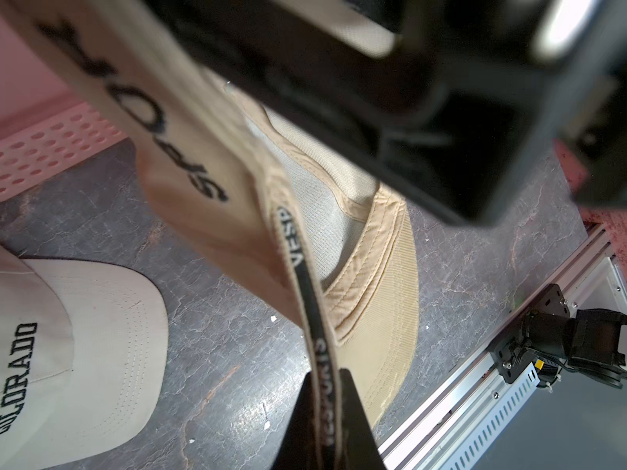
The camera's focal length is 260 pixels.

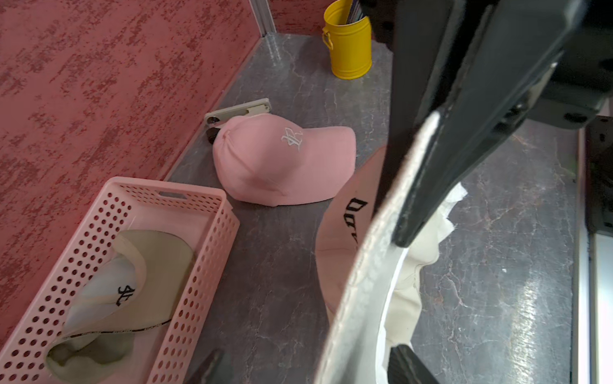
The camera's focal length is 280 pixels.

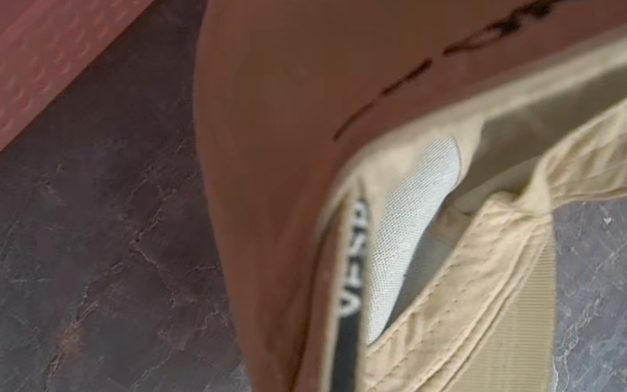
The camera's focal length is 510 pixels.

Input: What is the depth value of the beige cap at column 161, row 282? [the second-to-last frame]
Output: 44.6 cm.
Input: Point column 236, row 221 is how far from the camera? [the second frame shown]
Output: 48.9 cm.
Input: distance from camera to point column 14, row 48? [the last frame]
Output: 24.3 cm.
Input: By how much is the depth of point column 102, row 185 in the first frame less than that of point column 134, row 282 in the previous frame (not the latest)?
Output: 17.5 cm.
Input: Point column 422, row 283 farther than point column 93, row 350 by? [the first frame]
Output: 13.6 cm.
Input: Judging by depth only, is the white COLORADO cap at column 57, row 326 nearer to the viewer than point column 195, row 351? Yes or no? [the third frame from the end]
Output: Yes.
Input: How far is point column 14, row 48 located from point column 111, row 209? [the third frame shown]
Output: 9.6 cm.
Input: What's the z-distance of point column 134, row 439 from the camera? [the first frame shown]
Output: 28.5 cm.
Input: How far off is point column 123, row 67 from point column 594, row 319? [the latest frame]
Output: 35.3 cm.
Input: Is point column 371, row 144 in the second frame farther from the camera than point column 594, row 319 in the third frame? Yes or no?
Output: Yes.
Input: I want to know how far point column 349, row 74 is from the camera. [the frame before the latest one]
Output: 62.4 cm.
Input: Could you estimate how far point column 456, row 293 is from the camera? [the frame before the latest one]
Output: 37.6 cm.
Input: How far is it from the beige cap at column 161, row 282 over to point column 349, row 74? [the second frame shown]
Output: 53.2 cm.
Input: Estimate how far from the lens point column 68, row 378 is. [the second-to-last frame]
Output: 35.7 cm.
